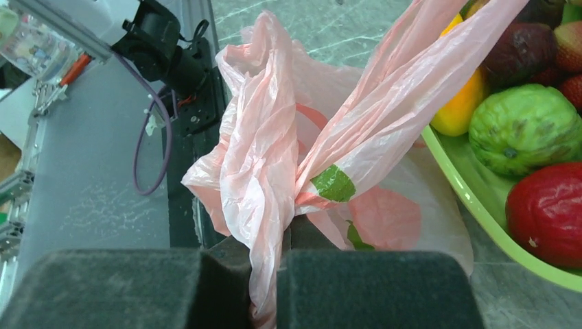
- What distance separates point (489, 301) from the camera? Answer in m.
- Depth: 0.243 m.
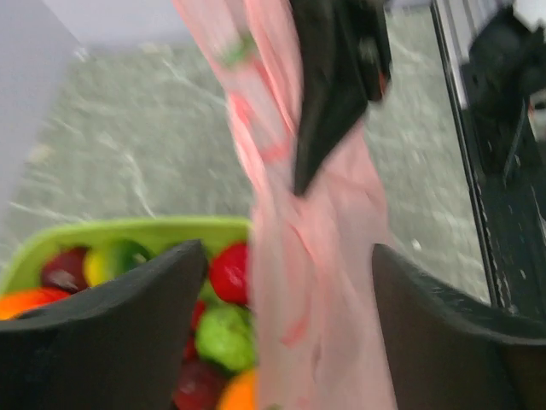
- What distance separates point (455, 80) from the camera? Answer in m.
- Depth: 0.529 m.
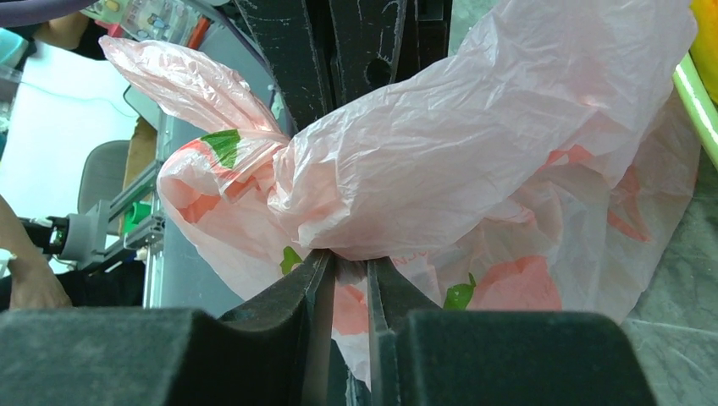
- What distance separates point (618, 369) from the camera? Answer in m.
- Depth: 0.030 m.
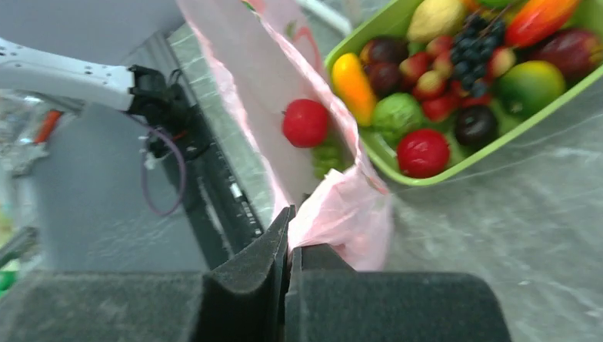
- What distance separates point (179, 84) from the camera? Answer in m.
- Depth: 0.768 m.
